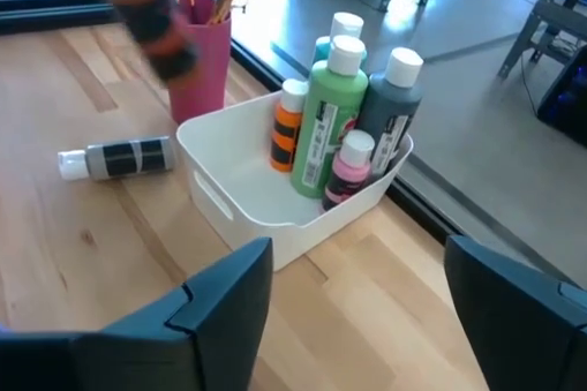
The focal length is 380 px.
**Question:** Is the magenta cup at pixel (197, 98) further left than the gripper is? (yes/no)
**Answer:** Yes.

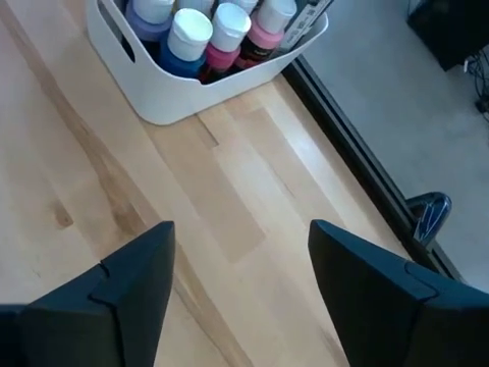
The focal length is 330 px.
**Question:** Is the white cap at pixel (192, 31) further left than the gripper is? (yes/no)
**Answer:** Yes.

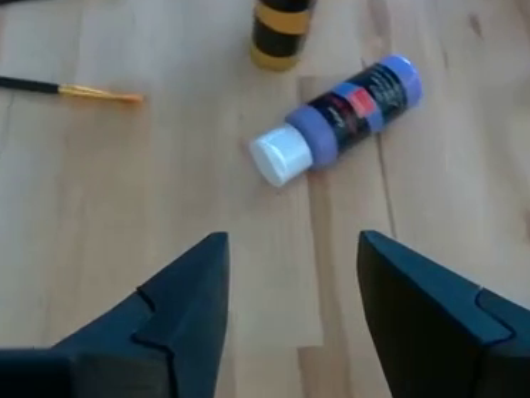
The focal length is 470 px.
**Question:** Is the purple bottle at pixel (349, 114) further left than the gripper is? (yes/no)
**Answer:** No.

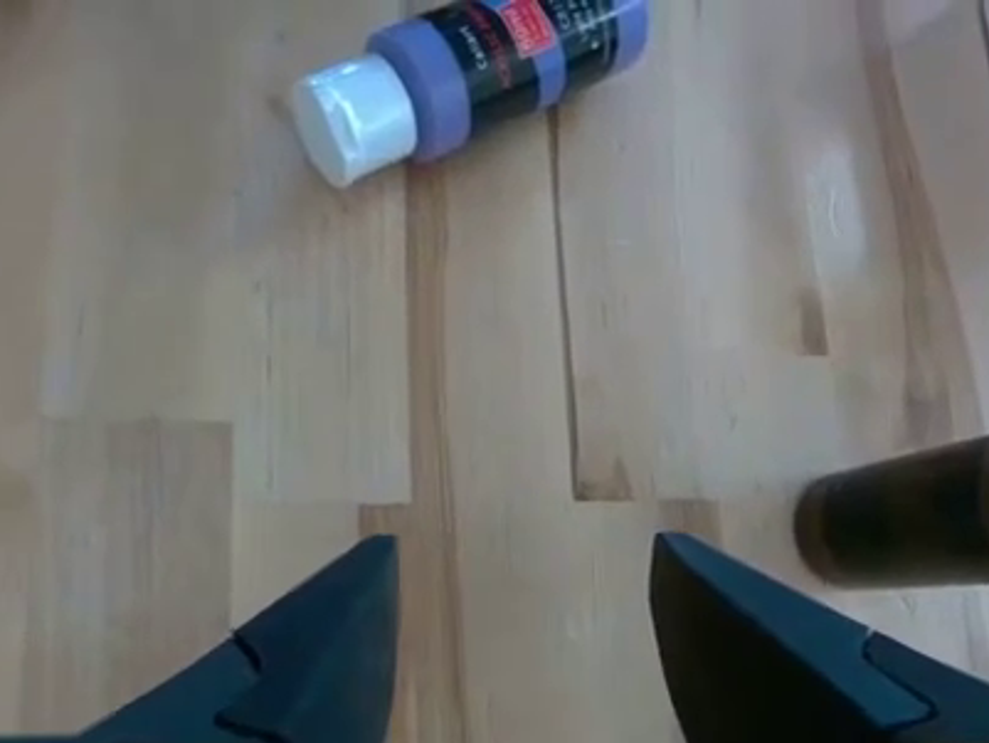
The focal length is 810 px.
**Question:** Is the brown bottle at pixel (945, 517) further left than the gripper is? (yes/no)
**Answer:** No.

